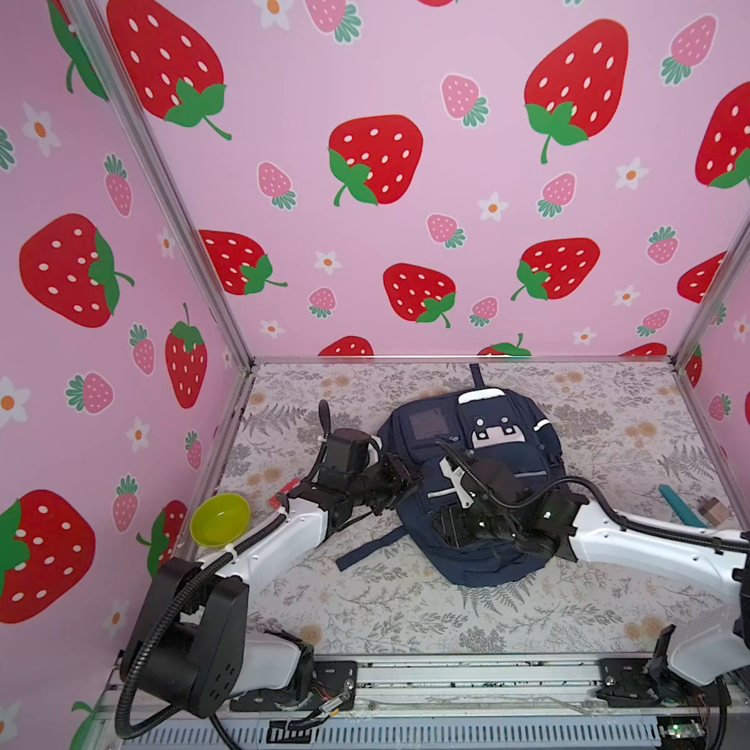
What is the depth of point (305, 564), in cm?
89.0
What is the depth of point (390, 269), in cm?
108.0
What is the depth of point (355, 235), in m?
1.006
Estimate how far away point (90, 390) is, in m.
0.725
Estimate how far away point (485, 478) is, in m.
0.609
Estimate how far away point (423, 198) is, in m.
0.946
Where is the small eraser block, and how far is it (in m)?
(717, 512), 0.934 m
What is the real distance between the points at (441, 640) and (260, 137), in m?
0.979
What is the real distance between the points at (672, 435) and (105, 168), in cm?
125.5
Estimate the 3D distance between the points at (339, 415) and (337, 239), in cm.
40.9
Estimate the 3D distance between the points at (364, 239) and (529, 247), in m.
0.371
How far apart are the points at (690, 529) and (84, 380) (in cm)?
87.0
